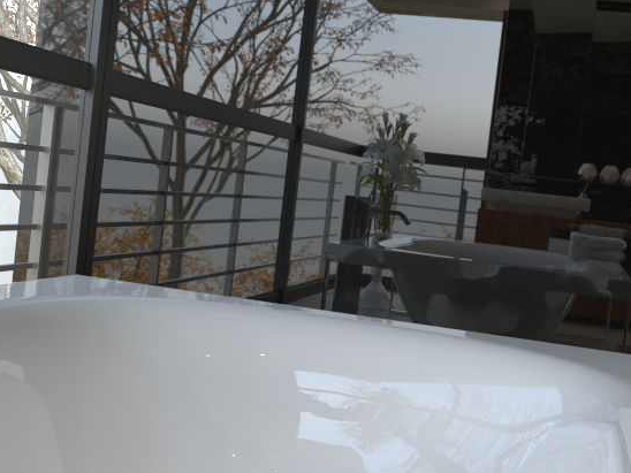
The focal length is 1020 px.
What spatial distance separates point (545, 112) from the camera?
316 cm

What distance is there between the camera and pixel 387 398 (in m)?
1.90

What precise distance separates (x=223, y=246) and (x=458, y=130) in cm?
87

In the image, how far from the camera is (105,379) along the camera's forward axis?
73.1 inches

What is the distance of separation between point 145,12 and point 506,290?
1.53 m

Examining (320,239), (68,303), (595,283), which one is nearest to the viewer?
(68,303)

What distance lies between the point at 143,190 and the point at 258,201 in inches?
16.4

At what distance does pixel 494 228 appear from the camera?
10.5 ft

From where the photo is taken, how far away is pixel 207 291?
3453mm

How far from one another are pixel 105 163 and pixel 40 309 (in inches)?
70.2

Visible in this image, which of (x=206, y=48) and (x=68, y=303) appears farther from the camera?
(x=206, y=48)

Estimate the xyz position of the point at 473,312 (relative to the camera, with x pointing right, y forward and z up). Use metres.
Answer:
(0.50, 3.23, -0.24)

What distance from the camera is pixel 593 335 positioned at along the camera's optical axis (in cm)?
314

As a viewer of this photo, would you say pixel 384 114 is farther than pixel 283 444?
Yes

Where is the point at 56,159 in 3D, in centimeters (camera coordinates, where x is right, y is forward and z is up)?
(-180, 712, 54)

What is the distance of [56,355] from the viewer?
1783 mm

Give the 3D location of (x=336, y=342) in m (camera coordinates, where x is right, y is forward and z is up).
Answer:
(0.04, 1.97, -0.20)

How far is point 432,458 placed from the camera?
1.84m

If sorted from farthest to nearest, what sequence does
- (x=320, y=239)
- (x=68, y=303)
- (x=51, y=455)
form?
(x=320, y=239) > (x=68, y=303) > (x=51, y=455)

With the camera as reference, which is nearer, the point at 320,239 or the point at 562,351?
the point at 562,351

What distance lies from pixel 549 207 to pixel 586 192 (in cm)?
12

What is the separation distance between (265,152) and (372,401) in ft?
5.29

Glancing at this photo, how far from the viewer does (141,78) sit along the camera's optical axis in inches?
138
